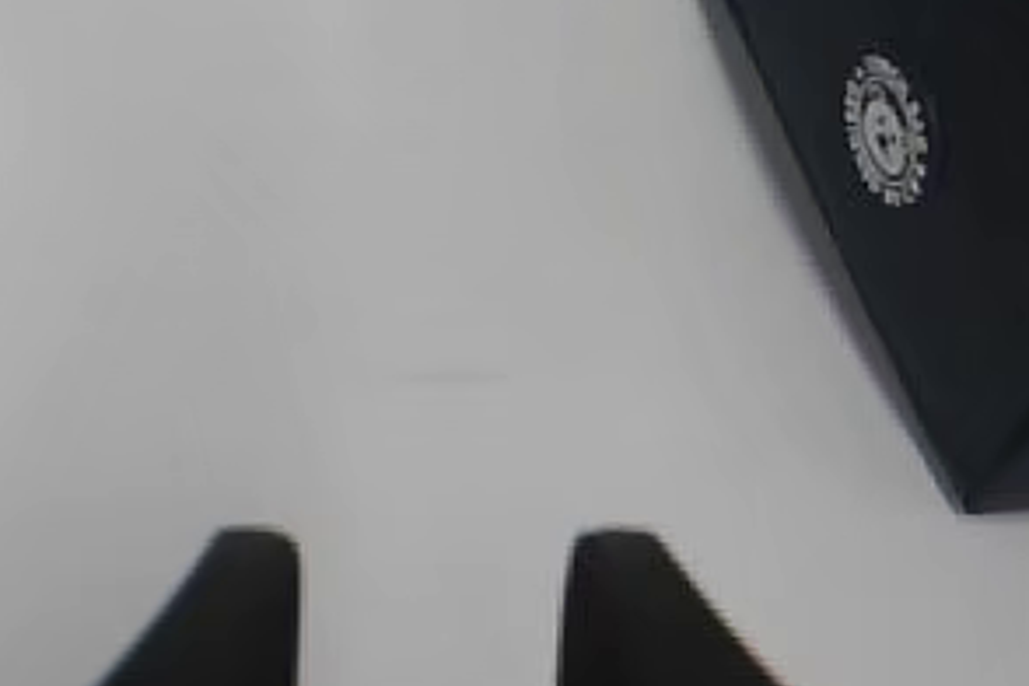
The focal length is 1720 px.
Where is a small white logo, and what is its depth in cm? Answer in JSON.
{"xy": [890, 138], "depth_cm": 38.3}
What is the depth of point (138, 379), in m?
0.404
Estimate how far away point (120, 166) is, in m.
0.450
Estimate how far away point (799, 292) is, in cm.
42.1
